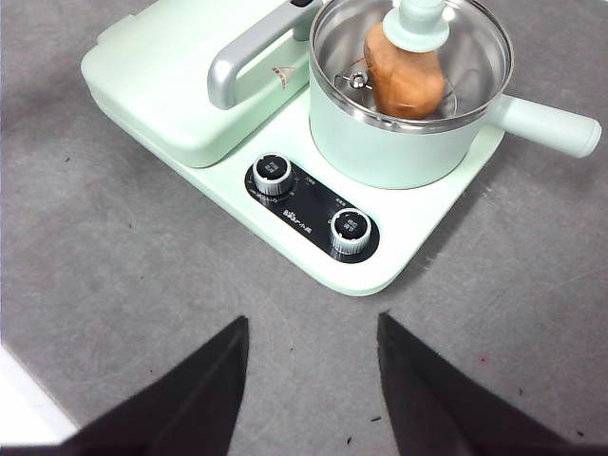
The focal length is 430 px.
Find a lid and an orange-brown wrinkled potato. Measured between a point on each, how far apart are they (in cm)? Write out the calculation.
Lid: pixel (146, 66), depth ≈ 39.5 cm
Orange-brown wrinkled potato: pixel (408, 78), depth ≈ 33.4 cm
Offset across the image ≈ 22.9 cm
Depth offset = 39.5 − 33.4 = 6.1 cm
Straight-line distance = √(offset across the image² + depth offset²) = √(22.9² + 6.1²) = 23.7 cm
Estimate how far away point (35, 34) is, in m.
0.545
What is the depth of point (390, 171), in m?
0.356
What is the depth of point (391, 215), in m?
0.369
